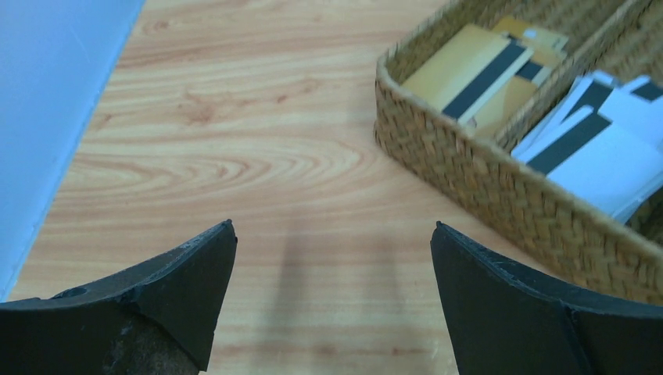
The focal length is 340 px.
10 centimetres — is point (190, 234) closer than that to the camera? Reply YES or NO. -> NO
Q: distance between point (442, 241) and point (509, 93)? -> 13.9 centimetres
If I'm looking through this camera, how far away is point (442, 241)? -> 13.6 centimetres
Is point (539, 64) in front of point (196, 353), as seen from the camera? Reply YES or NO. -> NO
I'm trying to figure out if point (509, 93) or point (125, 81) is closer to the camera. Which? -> point (509, 93)
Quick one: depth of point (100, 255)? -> 23.5 centimetres
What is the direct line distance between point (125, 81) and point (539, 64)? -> 35.2 centimetres
